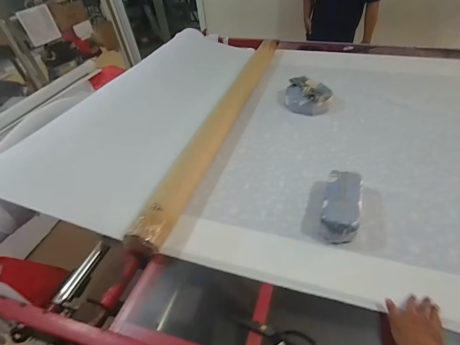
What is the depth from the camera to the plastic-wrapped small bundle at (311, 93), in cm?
132.1
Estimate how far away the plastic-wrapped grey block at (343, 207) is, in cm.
82.7
